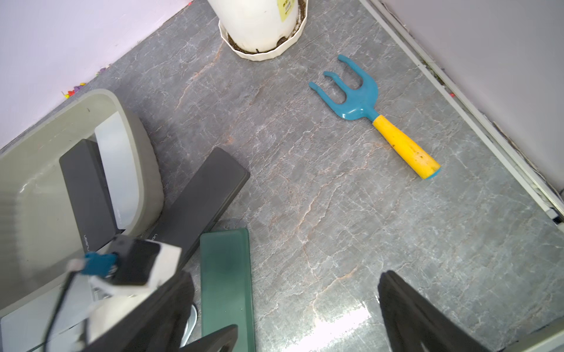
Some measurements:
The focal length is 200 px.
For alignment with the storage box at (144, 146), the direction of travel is left.
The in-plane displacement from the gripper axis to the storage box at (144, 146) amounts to 9 inches left and 1 inch down.
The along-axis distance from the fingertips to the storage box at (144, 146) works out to 10 inches.
